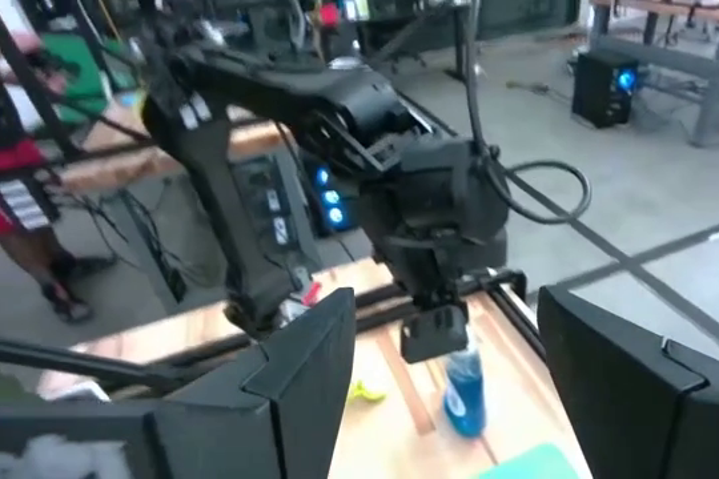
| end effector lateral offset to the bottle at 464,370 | Right 4.3 cm |
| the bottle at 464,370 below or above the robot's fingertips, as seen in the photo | Below |
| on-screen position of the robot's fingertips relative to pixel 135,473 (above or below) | Above |
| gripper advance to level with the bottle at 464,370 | 30.8 cm |
